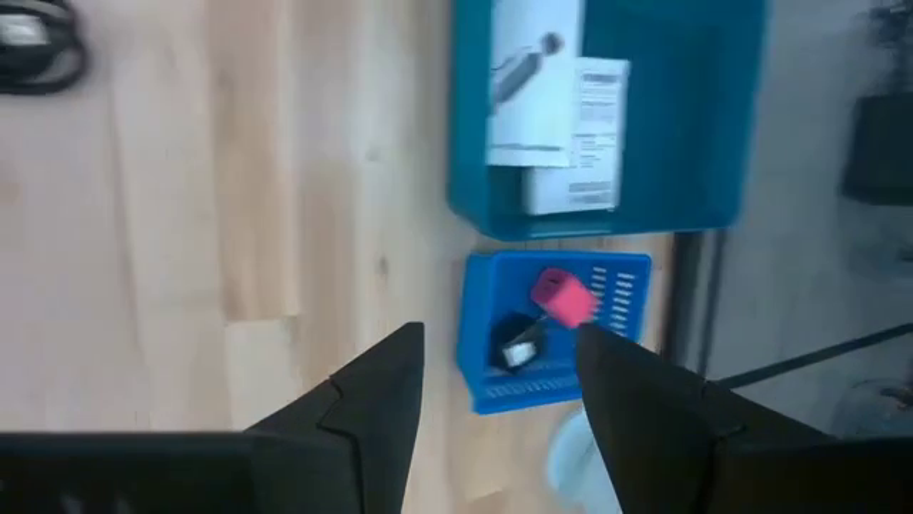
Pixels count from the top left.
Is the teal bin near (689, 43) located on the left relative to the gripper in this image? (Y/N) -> N
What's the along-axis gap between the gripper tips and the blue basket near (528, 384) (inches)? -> Close to 8.1 inches.
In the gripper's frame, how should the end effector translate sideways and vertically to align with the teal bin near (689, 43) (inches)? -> Move 7.7 inches right and 3.6 inches up.
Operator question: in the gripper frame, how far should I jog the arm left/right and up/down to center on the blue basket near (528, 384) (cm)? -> You'd move 4.3 centimeters right and 15.9 centimeters down.
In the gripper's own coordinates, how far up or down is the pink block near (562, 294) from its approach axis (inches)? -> It's 3.8 inches down.
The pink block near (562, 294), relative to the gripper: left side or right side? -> Should be right.
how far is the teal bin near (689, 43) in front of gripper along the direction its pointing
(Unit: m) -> About 0.357 meters, forward only.
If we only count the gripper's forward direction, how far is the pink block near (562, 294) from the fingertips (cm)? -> Roughly 23.3 centimeters ahead of the tips.
